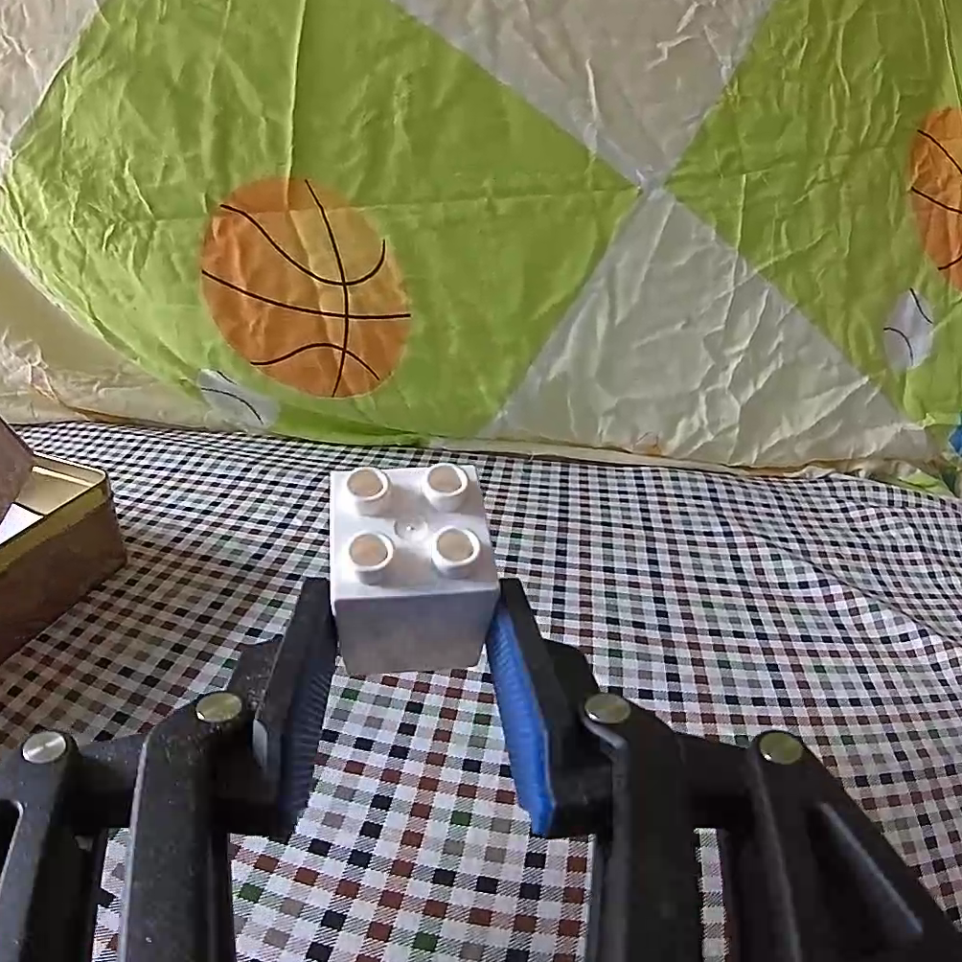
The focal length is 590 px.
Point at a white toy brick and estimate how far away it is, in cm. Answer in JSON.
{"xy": [413, 568], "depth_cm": 10.6}
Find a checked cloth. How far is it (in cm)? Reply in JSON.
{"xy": [871, 620], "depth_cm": 23.9}
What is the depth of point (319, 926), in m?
0.127
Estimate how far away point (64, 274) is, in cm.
41.9
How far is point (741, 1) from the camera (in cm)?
28.1
